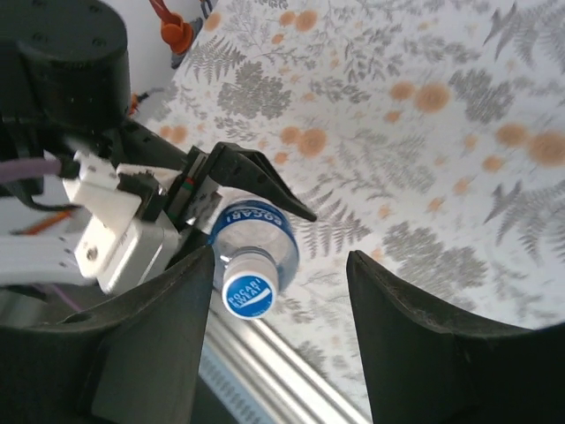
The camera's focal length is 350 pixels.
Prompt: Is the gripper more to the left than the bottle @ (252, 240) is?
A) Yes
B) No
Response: B

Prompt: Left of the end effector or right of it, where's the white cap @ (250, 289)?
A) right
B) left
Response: B

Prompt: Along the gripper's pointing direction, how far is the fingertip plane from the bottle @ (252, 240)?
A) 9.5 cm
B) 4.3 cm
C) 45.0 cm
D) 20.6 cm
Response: B

